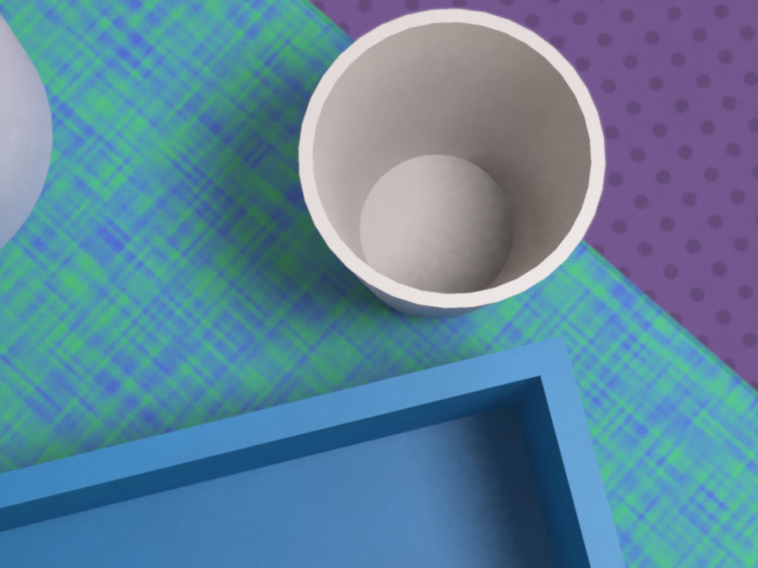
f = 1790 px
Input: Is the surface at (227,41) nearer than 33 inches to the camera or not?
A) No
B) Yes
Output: B)
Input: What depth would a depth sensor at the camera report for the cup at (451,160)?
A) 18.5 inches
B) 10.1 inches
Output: A)
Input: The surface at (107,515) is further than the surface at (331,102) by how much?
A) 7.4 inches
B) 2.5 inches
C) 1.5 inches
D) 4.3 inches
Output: B)
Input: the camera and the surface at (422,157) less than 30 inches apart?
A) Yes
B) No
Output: A)
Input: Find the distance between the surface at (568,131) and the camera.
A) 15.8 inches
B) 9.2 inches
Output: A)
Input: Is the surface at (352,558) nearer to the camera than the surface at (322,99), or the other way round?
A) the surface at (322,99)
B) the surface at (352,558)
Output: A)
